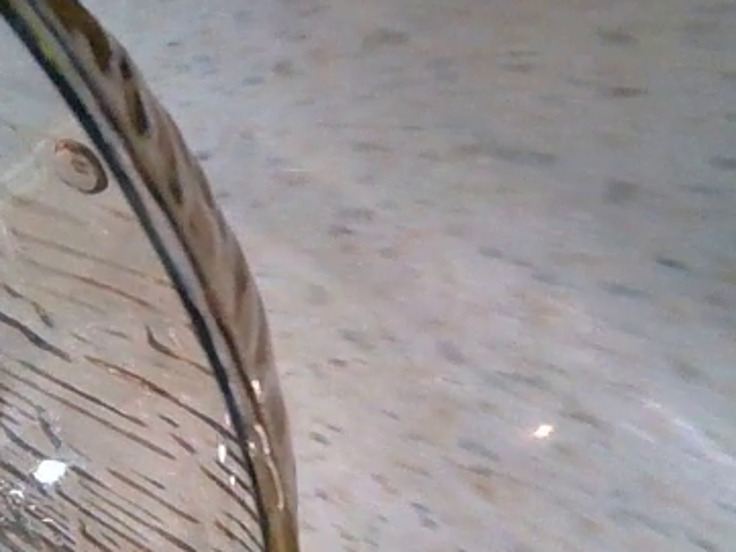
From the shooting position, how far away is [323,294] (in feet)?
0.527

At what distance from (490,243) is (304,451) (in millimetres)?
68

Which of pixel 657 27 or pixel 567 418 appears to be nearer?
pixel 657 27

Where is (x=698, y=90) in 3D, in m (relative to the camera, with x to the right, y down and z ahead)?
(0.044, -0.025, 0.114)

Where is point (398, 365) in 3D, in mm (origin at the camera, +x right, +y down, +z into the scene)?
(6, 17, 154)

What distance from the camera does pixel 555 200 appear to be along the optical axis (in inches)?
5.07

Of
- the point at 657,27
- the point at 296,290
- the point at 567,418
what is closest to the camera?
the point at 657,27

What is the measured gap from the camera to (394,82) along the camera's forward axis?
140mm

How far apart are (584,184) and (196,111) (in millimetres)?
83

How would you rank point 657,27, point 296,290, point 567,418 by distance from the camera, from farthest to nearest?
point 296,290 → point 567,418 → point 657,27

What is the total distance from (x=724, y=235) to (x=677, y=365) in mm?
21

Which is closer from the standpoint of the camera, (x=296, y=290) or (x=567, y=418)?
(x=567, y=418)

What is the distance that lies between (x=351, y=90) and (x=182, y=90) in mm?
44

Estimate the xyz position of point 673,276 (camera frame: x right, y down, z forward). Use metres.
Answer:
(0.044, 0.000, 0.122)

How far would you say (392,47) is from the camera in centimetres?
13.8

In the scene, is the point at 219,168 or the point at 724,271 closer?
the point at 724,271

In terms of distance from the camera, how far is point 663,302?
0.405ft

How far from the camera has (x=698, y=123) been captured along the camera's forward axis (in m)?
0.115

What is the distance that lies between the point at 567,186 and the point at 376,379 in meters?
0.055

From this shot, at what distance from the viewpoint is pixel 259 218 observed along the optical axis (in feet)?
0.542

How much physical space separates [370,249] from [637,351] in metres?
0.050

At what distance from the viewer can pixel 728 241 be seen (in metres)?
0.116

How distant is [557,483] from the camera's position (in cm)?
14.1
